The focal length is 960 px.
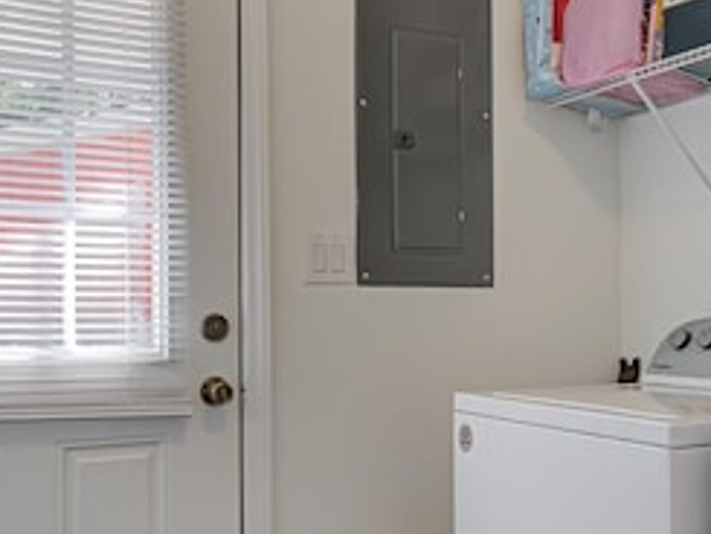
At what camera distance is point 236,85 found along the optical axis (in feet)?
7.10

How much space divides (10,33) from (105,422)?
0.79 m

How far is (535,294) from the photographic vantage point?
2.46 metres

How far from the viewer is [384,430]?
2.28 meters

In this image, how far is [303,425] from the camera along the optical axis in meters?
2.20

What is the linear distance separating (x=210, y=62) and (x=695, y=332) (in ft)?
3.93

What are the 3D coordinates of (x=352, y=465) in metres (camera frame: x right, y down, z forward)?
(0.00, 0.47, 2.25)

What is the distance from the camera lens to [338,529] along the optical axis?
2226 millimetres

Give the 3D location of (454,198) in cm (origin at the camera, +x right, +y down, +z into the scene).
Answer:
(25, -17, 237)

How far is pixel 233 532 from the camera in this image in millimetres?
2114

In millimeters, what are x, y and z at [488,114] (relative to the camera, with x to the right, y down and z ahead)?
(342, -382, 2434)

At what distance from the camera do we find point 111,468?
2.03 metres

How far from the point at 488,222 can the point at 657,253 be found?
46 centimetres

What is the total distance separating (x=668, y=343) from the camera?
6.77 feet

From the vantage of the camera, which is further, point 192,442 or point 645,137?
point 645,137

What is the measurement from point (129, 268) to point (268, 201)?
1.09ft

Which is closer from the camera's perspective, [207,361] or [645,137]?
[207,361]

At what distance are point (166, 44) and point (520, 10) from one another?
0.93m

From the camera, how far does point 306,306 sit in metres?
2.21

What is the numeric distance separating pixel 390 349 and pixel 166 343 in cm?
53
